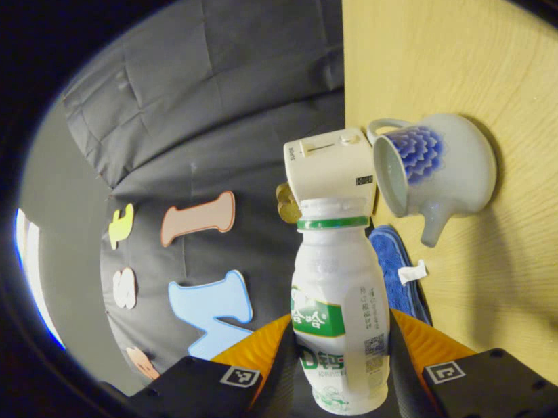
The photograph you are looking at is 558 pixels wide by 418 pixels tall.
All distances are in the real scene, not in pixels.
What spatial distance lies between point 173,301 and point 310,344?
2.139 feet

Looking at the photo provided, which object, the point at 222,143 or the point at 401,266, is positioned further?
the point at 222,143

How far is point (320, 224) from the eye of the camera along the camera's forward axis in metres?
0.099

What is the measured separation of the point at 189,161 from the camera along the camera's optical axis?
0.737 metres

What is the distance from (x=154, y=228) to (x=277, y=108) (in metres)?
0.649

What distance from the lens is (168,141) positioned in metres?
0.704

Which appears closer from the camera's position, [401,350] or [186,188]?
[401,350]

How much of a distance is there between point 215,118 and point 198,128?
7.3 cm

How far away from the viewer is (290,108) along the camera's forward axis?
0.588m

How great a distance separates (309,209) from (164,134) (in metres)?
0.854

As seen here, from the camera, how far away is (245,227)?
58.9 centimetres

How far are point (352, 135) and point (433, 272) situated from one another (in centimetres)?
26.6

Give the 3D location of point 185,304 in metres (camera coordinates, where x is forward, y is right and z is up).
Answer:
(0.561, -0.307, -0.313)

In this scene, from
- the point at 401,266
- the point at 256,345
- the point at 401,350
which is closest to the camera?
the point at 401,350

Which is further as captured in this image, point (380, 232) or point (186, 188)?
point (186, 188)

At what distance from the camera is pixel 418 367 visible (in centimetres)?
5.5

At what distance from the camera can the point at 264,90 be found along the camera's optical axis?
0.622 meters

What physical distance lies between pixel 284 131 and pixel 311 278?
573 millimetres

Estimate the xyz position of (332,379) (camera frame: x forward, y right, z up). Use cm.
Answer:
(8.7, 2.2, -11.4)

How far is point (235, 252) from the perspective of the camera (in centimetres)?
56.6

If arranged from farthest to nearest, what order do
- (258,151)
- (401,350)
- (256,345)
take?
1. (258,151)
2. (256,345)
3. (401,350)

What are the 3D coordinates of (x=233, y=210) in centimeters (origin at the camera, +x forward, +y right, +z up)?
(64.4, -13.9, -0.2)

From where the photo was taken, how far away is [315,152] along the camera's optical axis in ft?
1.094
